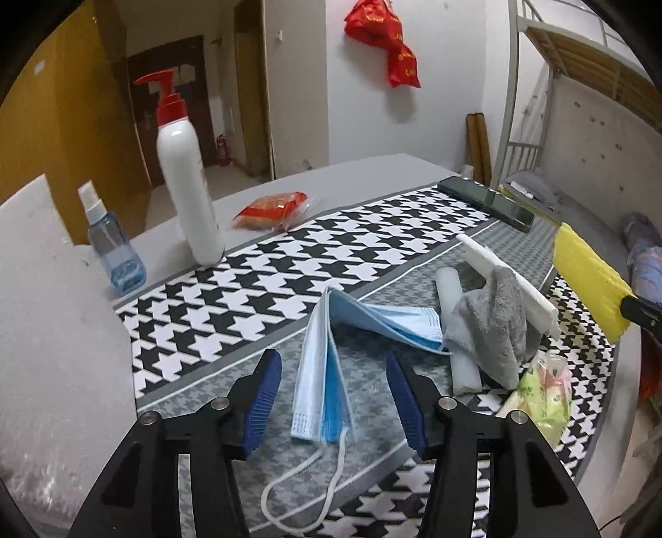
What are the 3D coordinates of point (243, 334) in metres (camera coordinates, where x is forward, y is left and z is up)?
(0.181, 0.067, -0.035)

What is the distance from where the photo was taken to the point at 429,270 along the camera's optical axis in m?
0.227

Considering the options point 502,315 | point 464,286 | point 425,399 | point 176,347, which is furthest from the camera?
point 464,286

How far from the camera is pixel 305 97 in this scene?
3.676 feet

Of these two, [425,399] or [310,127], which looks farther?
[310,127]

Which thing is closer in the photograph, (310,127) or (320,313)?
(320,313)

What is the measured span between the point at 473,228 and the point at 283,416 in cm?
29.6

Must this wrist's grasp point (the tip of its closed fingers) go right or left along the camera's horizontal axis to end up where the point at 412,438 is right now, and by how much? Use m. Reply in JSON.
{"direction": "right", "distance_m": 0.027}

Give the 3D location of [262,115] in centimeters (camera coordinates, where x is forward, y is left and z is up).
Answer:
(208.9, 71.6, 175.4)

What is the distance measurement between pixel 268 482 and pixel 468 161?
8.278ft

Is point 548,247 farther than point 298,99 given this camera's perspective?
No

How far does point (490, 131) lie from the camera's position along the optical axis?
1627 millimetres

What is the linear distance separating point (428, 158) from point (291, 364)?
1894 millimetres

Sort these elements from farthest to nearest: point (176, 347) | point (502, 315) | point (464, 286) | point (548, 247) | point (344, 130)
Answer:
point (344, 130) → point (548, 247) → point (464, 286) → point (176, 347) → point (502, 315)

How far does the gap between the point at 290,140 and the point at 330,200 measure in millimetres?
1476

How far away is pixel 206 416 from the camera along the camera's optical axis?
0.067 metres

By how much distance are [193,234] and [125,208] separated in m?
1.947

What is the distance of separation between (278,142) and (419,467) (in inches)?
78.25

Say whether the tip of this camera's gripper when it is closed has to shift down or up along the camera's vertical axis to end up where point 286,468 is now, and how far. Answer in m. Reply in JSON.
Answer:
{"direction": "down", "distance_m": 0.065}

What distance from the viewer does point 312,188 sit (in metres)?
0.359

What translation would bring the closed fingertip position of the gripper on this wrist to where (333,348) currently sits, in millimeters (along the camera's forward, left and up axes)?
(3, 0, 3)

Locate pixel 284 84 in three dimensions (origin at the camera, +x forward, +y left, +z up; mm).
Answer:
(1212, 308, 1293)

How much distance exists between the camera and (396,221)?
29.0 centimetres

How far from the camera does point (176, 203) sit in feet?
0.608

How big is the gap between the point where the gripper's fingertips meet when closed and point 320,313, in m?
0.023

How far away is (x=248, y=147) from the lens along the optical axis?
2275 mm

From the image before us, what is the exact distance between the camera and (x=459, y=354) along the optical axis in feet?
0.486
